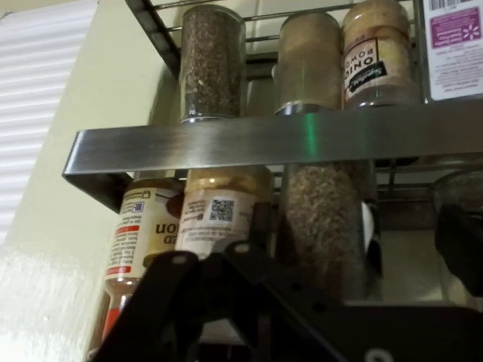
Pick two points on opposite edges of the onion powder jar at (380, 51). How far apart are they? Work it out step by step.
Actual span ≈ 3.9 cm
Endpoints: (342, 55), (409, 49)
Apparent span = √((409 - 342)² + (55 - 49)²) = 67 px
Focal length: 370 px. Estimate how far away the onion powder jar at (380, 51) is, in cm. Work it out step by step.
Depth = focal length × actual span / apparent span = 370 × 3.9 / 67 = 21.5 cm
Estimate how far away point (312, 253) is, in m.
0.14
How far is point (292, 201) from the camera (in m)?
0.15
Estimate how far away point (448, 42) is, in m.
0.20
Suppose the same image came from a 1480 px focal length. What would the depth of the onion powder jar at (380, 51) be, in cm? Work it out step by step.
Depth = focal length × actual span / apparent span = 1480 × 3.9 / 67 = 86.1 cm
